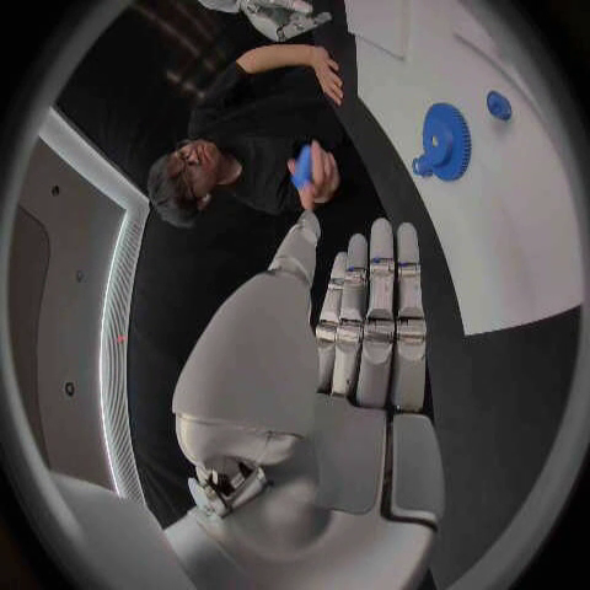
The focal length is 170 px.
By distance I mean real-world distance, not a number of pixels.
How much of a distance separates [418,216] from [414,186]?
0.04 m

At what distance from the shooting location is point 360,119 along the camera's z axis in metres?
0.27

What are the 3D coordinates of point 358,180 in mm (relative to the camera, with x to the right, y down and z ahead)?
(274, -427, 680)

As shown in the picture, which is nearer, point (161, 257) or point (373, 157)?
point (373, 157)

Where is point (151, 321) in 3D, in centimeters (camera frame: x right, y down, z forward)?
(-109.8, 15.2, 97.8)

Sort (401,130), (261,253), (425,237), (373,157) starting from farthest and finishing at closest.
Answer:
1. (261,253)
2. (373,157)
3. (425,237)
4. (401,130)

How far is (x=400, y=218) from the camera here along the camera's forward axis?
10.24 inches

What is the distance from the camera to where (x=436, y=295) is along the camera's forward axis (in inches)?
8.05

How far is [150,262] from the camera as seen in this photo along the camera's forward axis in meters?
1.07

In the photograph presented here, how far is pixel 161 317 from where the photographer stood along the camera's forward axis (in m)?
0.95

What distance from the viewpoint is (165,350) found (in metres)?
0.91

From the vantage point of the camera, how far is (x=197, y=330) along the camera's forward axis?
858mm

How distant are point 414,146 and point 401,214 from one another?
113 millimetres

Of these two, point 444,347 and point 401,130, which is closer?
point 401,130

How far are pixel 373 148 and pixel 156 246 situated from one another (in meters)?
1.54

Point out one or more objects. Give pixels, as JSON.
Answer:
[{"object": "blue gear", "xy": [445, 138]}]

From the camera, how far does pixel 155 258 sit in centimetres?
105.8

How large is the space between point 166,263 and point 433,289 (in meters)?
1.43
